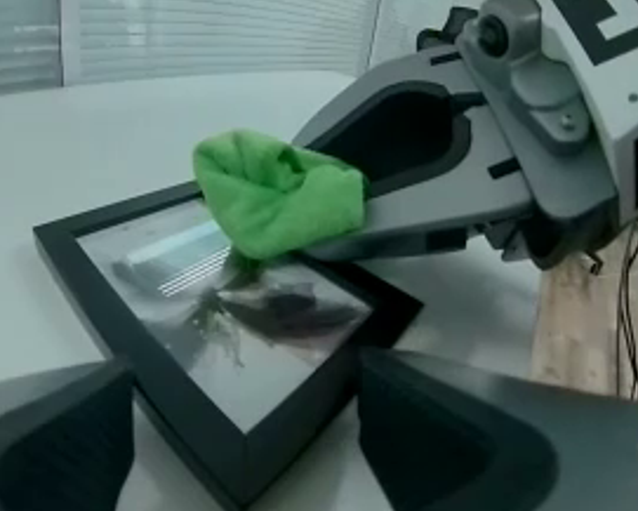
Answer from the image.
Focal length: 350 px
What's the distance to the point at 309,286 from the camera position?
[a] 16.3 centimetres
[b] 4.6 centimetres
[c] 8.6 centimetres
a

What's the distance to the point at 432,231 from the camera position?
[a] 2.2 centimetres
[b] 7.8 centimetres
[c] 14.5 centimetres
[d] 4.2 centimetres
c

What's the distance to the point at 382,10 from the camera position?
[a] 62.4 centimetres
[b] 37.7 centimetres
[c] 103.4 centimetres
c

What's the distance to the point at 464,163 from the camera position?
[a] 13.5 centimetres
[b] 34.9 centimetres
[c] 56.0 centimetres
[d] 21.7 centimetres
a

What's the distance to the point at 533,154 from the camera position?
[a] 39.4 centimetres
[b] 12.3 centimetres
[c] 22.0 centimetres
b

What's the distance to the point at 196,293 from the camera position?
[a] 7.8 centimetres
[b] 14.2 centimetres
b

